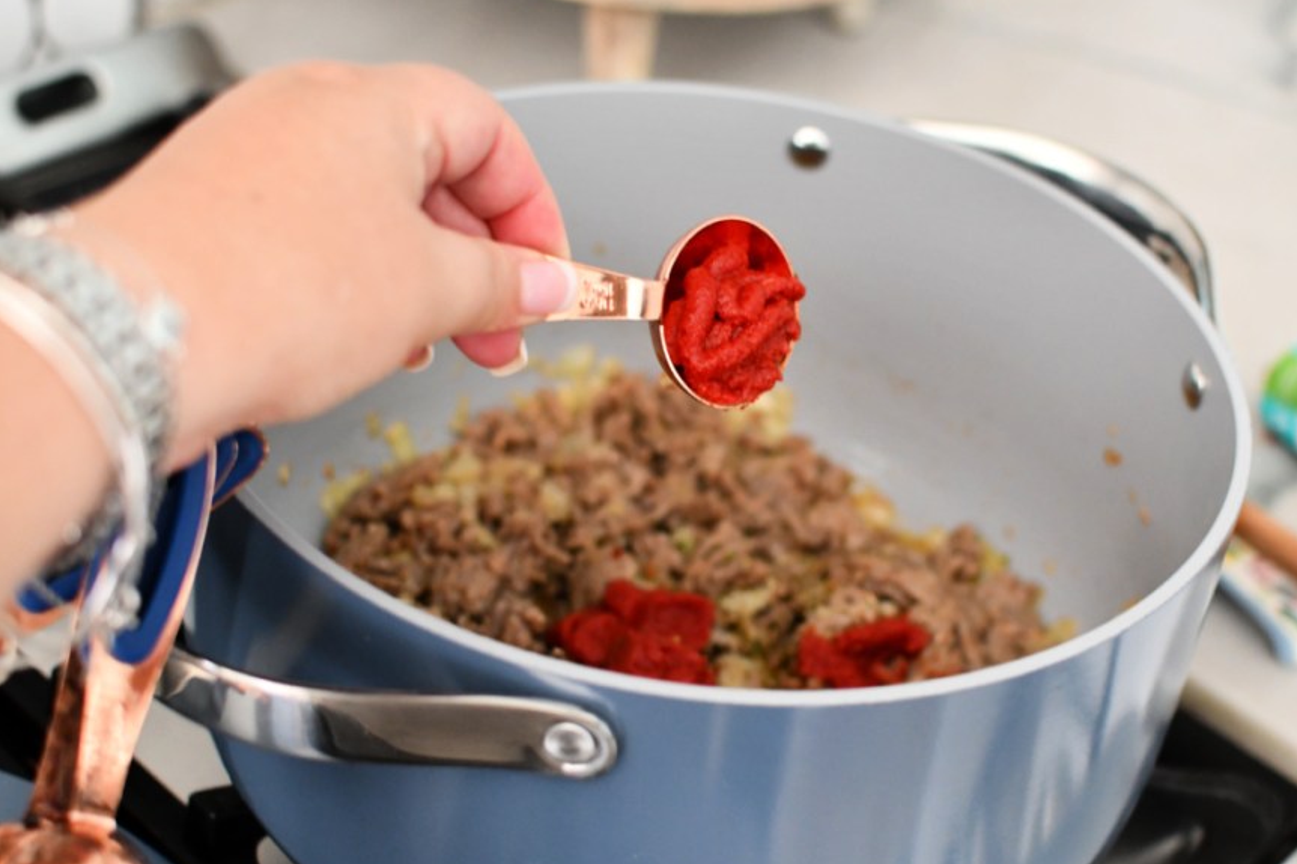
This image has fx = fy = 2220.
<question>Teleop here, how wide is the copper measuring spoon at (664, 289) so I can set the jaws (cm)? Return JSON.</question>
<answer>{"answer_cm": 3.8}</answer>
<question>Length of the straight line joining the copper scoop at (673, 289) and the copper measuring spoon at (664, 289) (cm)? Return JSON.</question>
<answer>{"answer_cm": 0.6}</answer>
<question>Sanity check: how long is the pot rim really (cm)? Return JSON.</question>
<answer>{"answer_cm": 21.0}</answer>
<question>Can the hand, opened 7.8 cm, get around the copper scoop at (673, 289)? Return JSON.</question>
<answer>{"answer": true}</answer>
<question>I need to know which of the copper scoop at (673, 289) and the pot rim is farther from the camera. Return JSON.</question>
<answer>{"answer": "copper scoop"}</answer>
